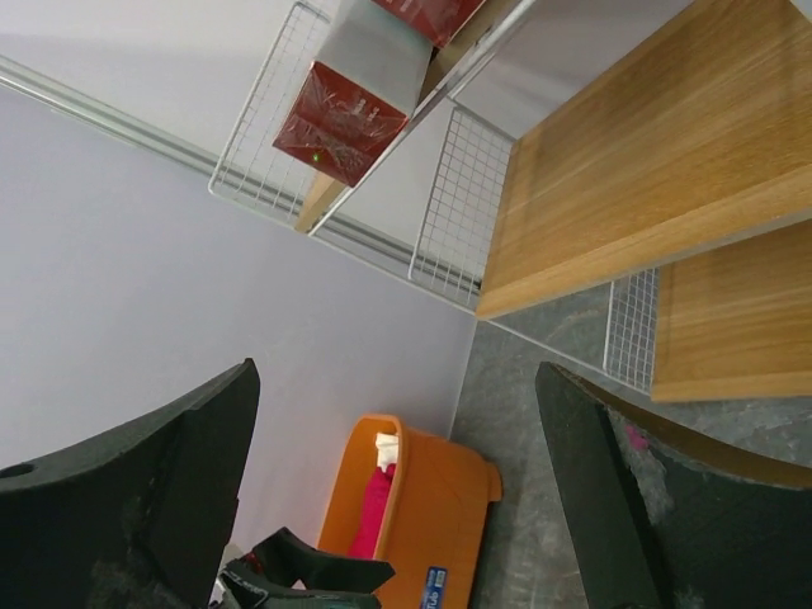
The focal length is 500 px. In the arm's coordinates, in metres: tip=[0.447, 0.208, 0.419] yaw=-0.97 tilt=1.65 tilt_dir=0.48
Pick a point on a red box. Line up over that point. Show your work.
Red box: at (438, 19)
Going straight down, the gripper lands at: (708, 498)
Gap right in the image ≈ 0.070 m (as if seen from straight overhead; perspective puts the point's pixel left of the landing spot)
Gap up in the image ≈ 0.108 m
Image right, in the arm's axes = (cos(yaw), sin(yaw)) = (cos(-0.97), sin(-0.97)) = (0.565, -0.825)
Image up, in the arm's axes = (-sin(yaw), cos(yaw)) = (0.825, 0.565)
Move = gap right × image right + gap up × image up = 0.070 × (0.565, -0.825) + 0.108 × (0.825, 0.565) = (0.129, 0.003) m
New position = tip + move = (0.447, 0.208) + (0.129, 0.003) = (0.576, 0.211) m
Length of the move = √(0.129² + 0.003²) = 0.129 m
Lined up already (within 0.02 m)? 0.129 ≥ 0.02, so no
